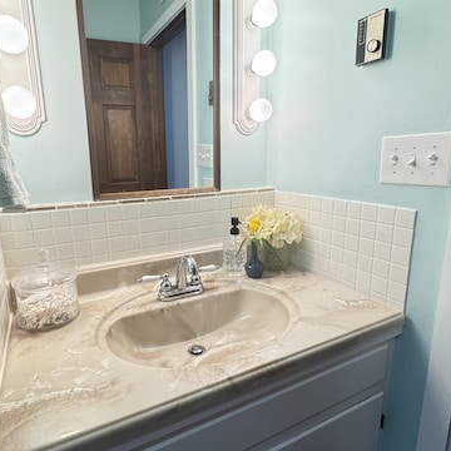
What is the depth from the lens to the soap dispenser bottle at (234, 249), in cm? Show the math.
Opposite edges: (234, 216), (234, 275)
Actual size across the view ≈ 21.3 cm
Apparent size = 275 - 216 = 59 px
Focal length ≈ 320 px
Distance = focal length · actual size / apparent size = 320 · 21.3 / 59 = 115.5 cm
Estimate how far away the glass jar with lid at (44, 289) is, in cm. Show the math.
Opposite edges: (44, 248), (44, 330)
Actual size across the view ≈ 21.1 cm
Apparent size = 330 - 248 = 82 px
Distance = focal length · actual size / apparent size = 320 · 21.1 / 82 = 82.3 cm
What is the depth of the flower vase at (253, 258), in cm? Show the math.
Opposite edges: (255, 242), (250, 278)
Actual size across the view ≈ 12.7 cm
Apparent size = √((255 - 250)² + (278 - 242)²) = 36 px
Distance = focal length · actual size / apparent size = 320 · 12.7 / 36 = 112.9 cm
